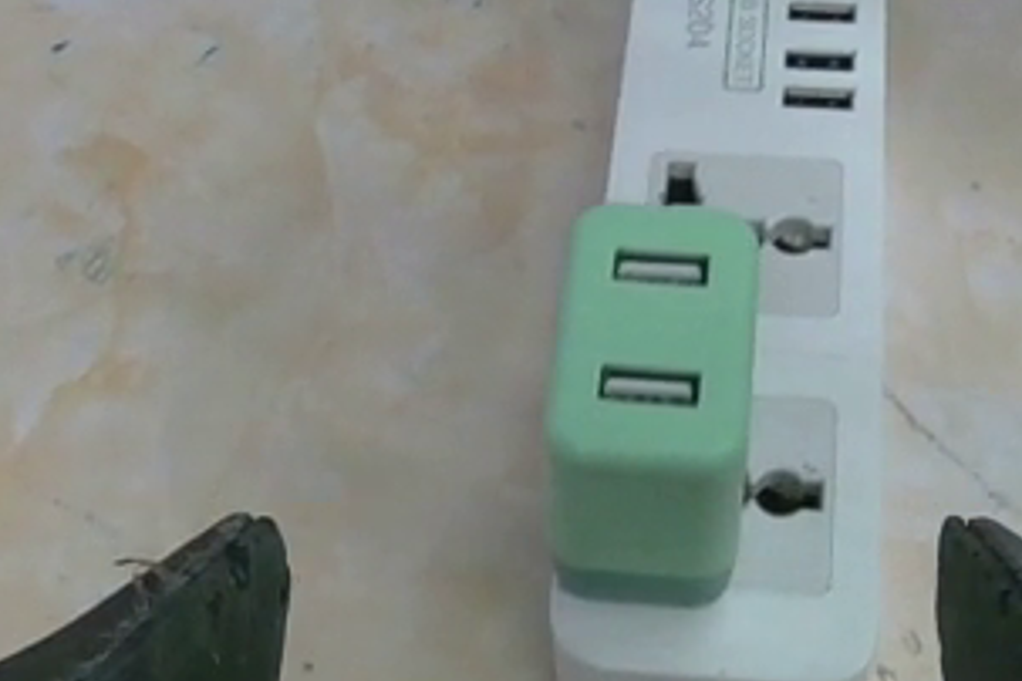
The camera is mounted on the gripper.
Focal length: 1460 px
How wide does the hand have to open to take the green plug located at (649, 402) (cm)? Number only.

2.4

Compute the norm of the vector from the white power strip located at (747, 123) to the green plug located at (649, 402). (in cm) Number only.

9.6

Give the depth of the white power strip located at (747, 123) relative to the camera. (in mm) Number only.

264

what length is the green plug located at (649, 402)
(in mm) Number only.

55

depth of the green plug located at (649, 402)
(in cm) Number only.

18.4

